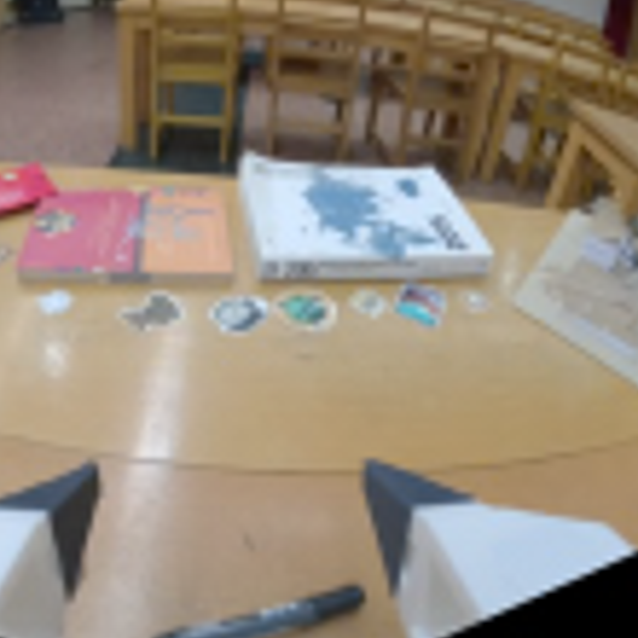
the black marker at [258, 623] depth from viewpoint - 27.0cm.
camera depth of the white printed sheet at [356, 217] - 59.4cm.
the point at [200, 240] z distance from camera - 53.7cm.
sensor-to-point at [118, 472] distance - 34.3cm.
